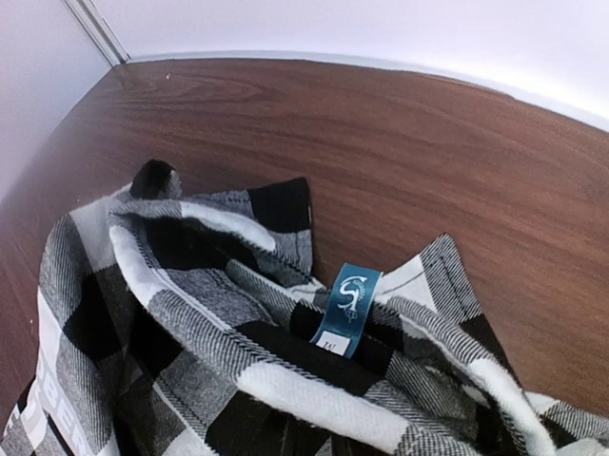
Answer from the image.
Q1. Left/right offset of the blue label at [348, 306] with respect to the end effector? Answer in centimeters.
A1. 1.3 centimeters right

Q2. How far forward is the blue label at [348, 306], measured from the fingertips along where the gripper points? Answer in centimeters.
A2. 3.1 centimeters

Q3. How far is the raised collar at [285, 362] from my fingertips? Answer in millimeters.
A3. 23 millimeters

